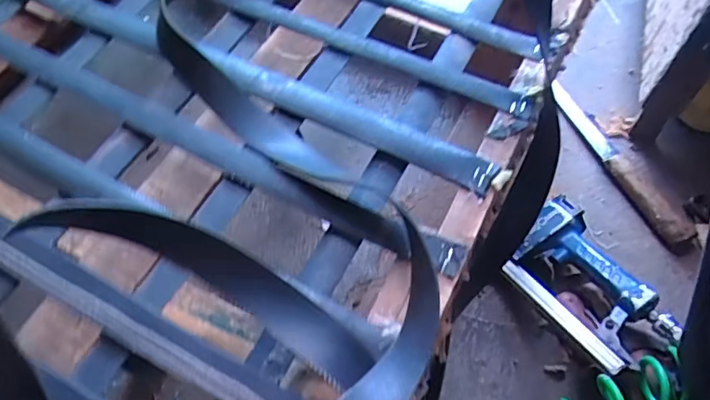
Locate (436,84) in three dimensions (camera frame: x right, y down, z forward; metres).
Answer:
(0.066, -0.094, 0.425)

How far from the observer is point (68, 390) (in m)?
0.307

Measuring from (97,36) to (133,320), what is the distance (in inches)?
10.15

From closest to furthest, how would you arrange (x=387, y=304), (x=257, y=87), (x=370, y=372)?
(x=370, y=372), (x=387, y=304), (x=257, y=87)

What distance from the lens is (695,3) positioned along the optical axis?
600 mm

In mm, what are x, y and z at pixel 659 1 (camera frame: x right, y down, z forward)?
(428, -280, 739)

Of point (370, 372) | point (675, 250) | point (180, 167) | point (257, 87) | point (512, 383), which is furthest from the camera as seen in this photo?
point (675, 250)

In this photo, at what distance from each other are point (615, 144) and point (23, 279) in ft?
2.348

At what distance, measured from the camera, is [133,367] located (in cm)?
31.5

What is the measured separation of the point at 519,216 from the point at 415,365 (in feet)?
0.645

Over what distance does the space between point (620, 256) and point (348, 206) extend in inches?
18.13

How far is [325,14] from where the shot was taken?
614mm

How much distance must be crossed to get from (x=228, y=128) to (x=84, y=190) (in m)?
0.111

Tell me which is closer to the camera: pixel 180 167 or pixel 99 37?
pixel 99 37

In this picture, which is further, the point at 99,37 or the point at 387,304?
the point at 99,37

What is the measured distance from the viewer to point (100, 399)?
30.7 cm

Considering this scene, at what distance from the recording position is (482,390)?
1.974ft

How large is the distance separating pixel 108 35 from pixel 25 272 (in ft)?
0.699

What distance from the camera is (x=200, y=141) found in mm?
391

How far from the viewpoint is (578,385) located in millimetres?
597

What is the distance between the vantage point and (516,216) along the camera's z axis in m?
0.441

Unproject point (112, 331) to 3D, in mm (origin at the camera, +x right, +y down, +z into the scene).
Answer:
(-149, 81, 323)
